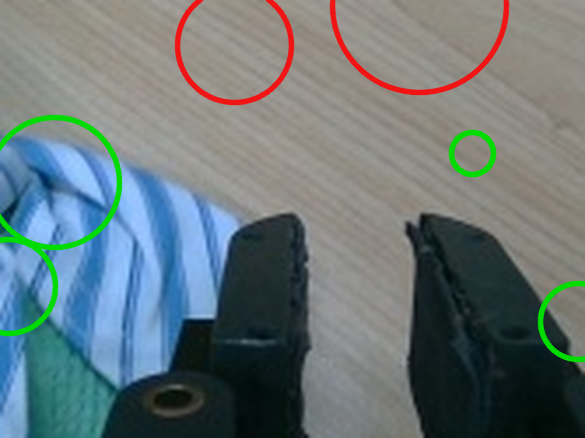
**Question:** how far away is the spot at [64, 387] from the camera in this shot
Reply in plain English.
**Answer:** From the lens, the spot at [64, 387] is about 10.6 centimetres away.

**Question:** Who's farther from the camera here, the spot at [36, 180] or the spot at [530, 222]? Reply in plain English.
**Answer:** Ranking the spot at [36, 180] and the spot at [530, 222] by depth, the farther comes out as the spot at [530, 222].

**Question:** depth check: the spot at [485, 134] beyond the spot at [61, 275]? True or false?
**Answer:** True.

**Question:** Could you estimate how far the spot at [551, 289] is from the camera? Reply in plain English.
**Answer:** The camera is separated from the spot at [551, 289] by 14.1 centimetres.

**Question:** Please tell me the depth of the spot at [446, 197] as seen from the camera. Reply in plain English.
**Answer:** By my estimate, the spot at [446, 197] is 15.2 centimetres from the camera.

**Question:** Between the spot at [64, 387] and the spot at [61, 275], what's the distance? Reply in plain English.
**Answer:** In the real scene, the spot at [64, 387] and the spot at [61, 275] are separated by 1.6 centimetres, point to point.

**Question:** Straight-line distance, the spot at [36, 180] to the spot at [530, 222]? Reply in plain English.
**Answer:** The spot at [36, 180] and the spot at [530, 222] are 9.2 centimetres apart.

